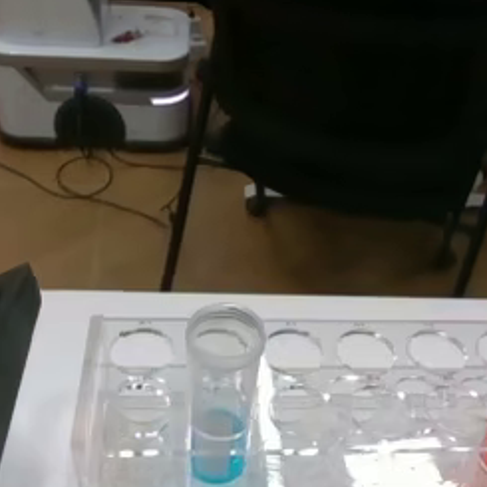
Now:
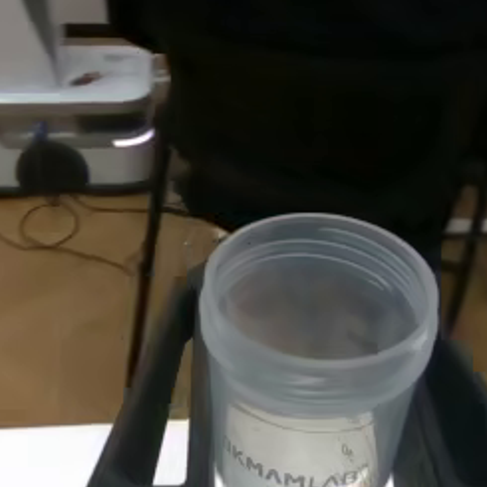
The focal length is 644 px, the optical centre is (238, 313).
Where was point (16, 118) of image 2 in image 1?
[59, 71]
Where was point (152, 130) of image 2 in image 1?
[187, 90]
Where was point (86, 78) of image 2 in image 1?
[127, 36]
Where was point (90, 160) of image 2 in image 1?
[126, 116]
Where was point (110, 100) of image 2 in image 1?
[149, 58]
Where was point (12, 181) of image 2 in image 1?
[51, 133]
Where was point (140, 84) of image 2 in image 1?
[178, 45]
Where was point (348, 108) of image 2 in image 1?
[383, 66]
